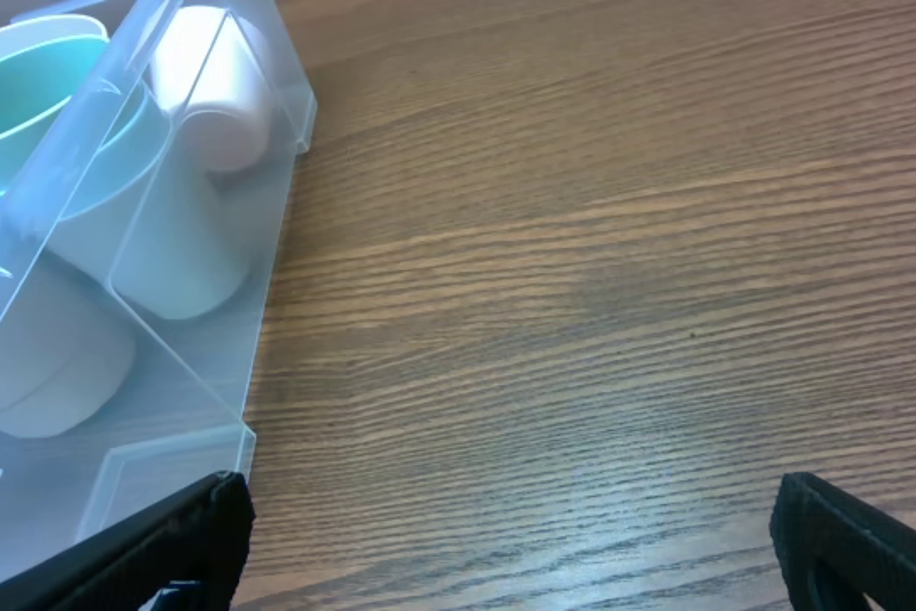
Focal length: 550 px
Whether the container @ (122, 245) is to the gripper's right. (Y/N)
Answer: N
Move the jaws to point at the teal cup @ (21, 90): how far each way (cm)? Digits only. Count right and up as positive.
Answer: [-31.8, +5.0]
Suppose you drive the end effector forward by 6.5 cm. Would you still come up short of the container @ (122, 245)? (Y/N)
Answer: Y
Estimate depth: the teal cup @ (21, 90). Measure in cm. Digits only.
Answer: 35.6
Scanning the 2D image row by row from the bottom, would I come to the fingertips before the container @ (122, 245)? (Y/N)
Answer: Y
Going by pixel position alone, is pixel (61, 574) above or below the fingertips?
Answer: below
